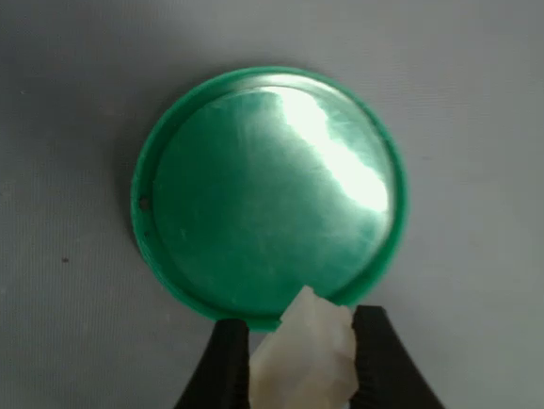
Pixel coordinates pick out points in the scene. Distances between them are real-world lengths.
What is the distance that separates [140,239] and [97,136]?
3.5 cm

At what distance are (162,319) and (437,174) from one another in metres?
0.107

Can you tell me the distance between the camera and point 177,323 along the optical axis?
0.201 metres

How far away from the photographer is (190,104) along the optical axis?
0.175 m

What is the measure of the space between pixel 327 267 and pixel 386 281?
0.085ft

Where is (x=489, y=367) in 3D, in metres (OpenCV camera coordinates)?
(0.083, 0.062, 0.220)

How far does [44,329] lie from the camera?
196 millimetres

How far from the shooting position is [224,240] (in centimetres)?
18.8

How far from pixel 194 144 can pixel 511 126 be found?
10.6cm

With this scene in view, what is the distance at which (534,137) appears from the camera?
19.5 centimetres

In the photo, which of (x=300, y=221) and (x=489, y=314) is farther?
(x=489, y=314)

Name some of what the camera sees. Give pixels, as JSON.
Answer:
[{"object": "white terminal", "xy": [305, 365]}]

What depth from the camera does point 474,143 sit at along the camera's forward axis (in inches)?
7.62

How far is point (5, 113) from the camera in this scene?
175 millimetres

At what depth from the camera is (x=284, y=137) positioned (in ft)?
0.592

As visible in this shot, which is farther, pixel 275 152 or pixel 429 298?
pixel 429 298

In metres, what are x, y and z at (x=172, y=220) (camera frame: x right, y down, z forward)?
(-0.032, 0.005, 0.185)
